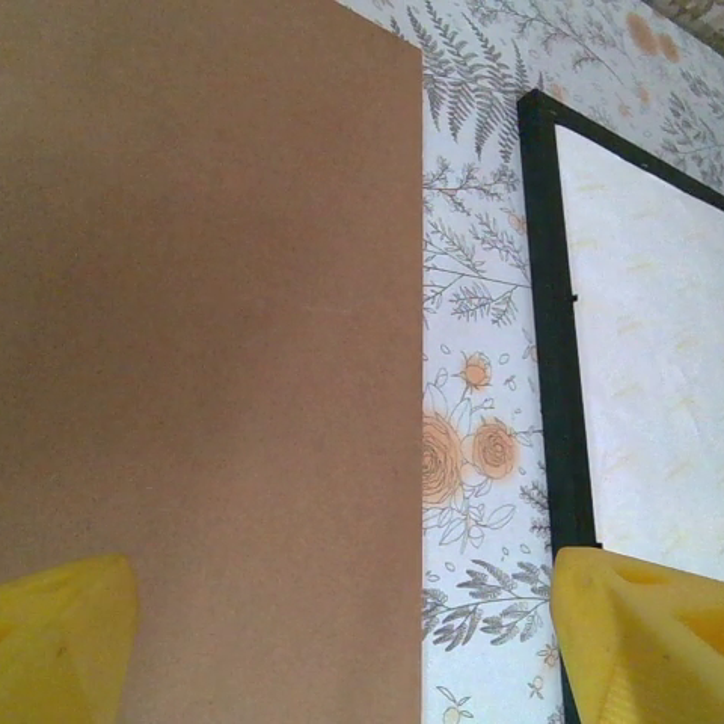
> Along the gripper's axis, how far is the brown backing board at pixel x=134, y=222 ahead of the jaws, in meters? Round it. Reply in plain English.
Ignoring sideways offset, the brown backing board at pixel x=134, y=222 is ahead of the fingertips along the gripper's pointing direction by 0.14 meters.
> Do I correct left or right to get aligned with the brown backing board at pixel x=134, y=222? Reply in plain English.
Relative to my fingers, the brown backing board at pixel x=134, y=222 is on my left.
